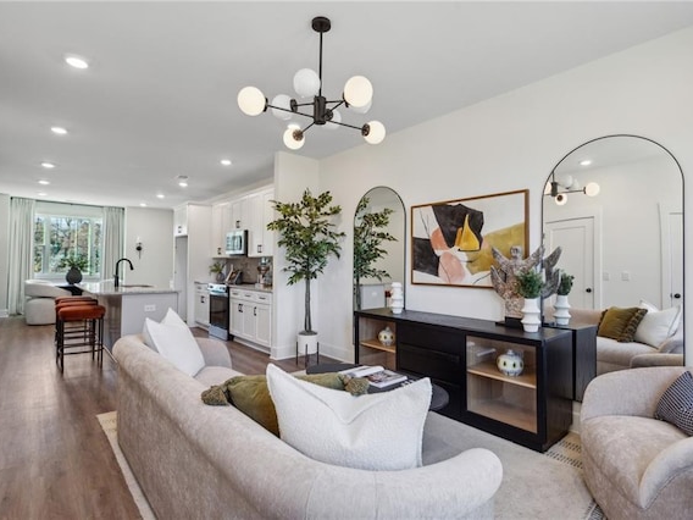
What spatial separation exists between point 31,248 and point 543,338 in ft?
33.9

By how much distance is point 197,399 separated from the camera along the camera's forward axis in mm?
1416

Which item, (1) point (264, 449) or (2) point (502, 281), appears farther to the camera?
(2) point (502, 281)

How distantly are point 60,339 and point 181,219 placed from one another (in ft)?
12.5

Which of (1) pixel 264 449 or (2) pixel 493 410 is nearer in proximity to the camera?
(1) pixel 264 449

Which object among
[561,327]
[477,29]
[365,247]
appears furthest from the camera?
[365,247]

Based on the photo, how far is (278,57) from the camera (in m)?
2.66

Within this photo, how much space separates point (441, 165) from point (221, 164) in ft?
10.8

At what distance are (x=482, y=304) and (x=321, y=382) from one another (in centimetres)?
216

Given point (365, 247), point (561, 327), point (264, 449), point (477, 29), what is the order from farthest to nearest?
point (365, 247), point (561, 327), point (477, 29), point (264, 449)

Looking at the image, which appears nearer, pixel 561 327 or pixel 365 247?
pixel 561 327

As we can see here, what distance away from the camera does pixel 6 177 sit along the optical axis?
651 centimetres

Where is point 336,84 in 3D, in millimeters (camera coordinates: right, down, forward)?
(-80, -1398, 3006)

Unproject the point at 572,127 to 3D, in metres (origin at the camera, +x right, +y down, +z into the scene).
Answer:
(1.67, -0.97, 2.74)

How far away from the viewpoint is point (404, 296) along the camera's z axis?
3947 mm

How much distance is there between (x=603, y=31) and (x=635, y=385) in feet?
6.97

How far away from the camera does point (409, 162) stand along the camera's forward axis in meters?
3.94

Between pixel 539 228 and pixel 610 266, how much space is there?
1.79 feet

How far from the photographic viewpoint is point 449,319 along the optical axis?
3.29m

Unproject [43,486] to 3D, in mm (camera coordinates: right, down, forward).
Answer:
(-1656, 1238, 2091)

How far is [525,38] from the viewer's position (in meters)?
2.38

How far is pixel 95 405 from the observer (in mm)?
3255

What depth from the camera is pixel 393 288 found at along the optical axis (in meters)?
3.79
